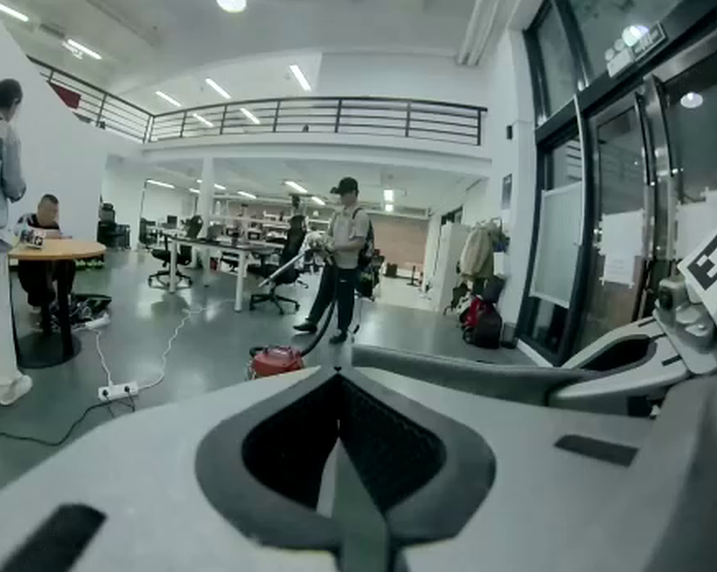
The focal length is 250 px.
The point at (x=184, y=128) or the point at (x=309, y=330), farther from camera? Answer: My answer is the point at (x=184, y=128).
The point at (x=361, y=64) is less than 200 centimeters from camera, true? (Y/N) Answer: N.
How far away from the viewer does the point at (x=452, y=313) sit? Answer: I'd estimate 428 centimeters.
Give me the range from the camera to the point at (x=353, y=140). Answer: Close to 374 centimeters.
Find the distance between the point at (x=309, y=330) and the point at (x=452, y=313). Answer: ~274 centimeters
